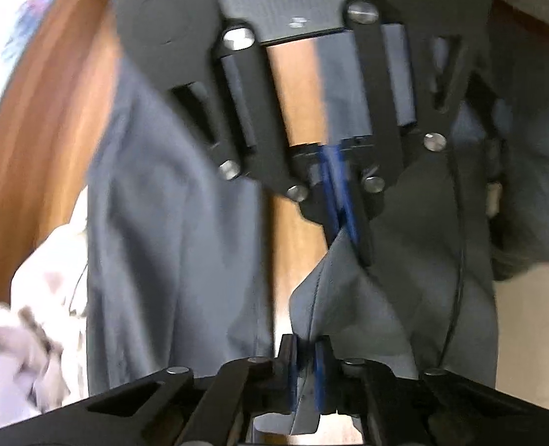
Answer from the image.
From the lens, the wooden table at (42, 121) is about 0.562m away.
The range from the camera to the grey garment at (156, 220) is 0.370m.
Of the spot at (8, 324) and the spot at (241, 23), nearest the camera position is the spot at (241, 23).
